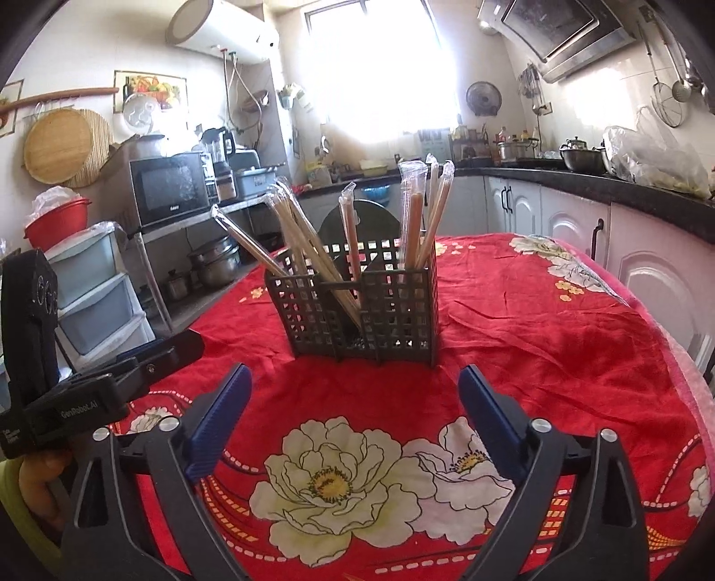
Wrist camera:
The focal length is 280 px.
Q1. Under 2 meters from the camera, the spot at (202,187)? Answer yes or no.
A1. Yes.

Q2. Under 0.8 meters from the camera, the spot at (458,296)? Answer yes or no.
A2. Yes.

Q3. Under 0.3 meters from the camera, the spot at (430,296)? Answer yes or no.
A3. Yes.

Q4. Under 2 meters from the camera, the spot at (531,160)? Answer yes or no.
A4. Yes.

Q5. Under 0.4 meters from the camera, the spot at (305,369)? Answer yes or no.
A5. Yes.

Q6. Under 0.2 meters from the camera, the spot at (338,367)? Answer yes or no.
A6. No.

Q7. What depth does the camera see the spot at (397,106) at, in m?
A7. About 1.859 meters.

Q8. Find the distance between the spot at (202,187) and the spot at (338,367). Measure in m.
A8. About 1.126 meters.

